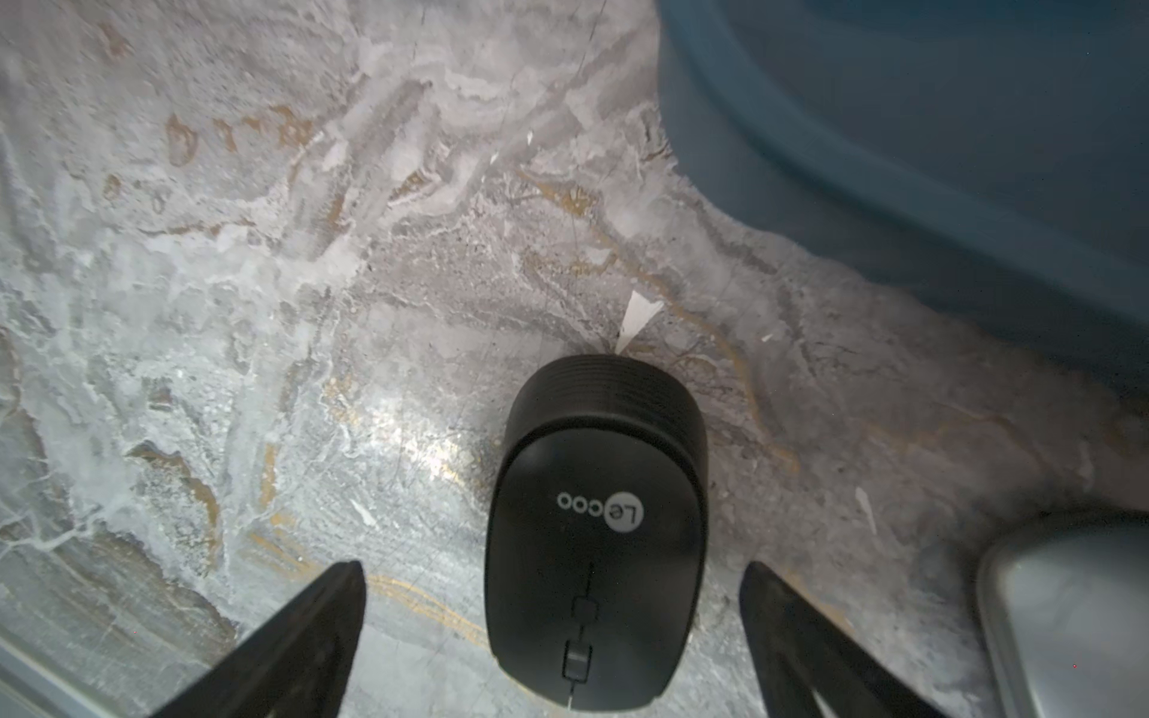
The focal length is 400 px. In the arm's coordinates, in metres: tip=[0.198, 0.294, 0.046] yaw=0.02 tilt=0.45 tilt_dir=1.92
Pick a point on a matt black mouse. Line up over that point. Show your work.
Matt black mouse: pixel (596, 529)
Going straight down, the gripper lands at: (556, 570)
Gap right in the picture ~ 0.010 m
Gap up in the picture ~ 0.011 m
Picture right, in the arm's axes = (cos(yaw), sin(yaw)) = (cos(0.02), sin(0.02)) = (1.000, 0.020)
Picture up, in the arm's axes = (-sin(yaw), cos(yaw)) = (-0.020, 1.000)
Move = gap right * picture right + gap up * picture up = 0.010 * (1.000, 0.020) + 0.011 * (-0.020, 1.000) = (0.010, 0.011) m
Target = tip + move = (0.198, 0.294) + (0.010, 0.011) = (0.208, 0.305) m
Length of the move = sqrt(0.010**2 + 0.011**2) = 0.015 m
Already lined up (within 0.02 m)? 0.015 < 0.02, so yes
